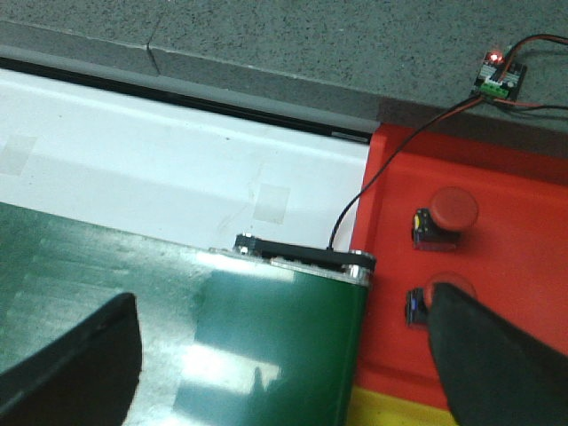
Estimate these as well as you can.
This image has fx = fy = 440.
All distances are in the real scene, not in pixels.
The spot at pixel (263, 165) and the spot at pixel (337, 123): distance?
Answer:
~8.9 centimeters
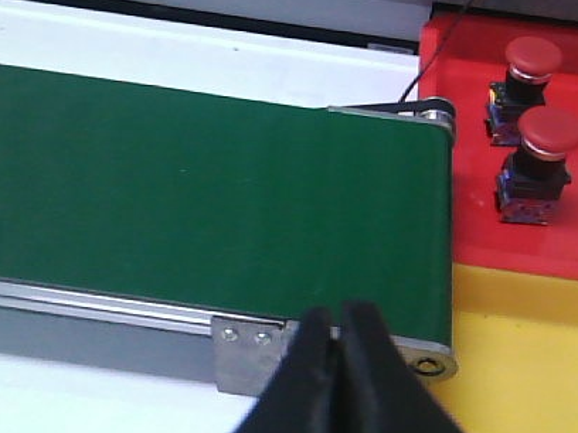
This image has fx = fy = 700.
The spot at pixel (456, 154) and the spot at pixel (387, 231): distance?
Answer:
~16.1 centimeters
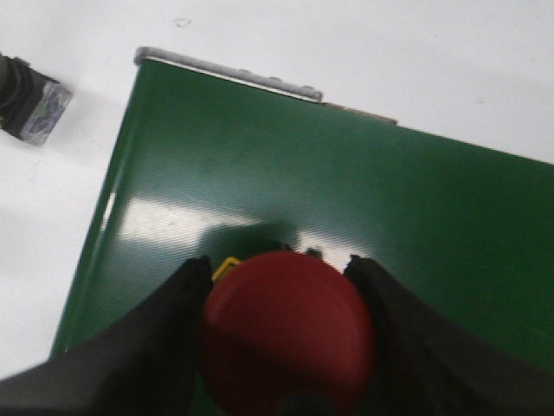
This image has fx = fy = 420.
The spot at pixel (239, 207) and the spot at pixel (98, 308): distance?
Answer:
~6.5 centimeters
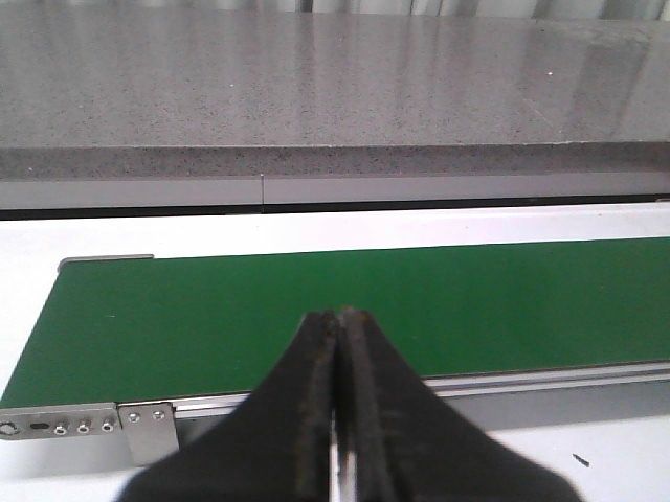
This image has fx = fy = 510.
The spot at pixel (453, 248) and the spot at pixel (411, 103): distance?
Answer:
~29.2 centimeters
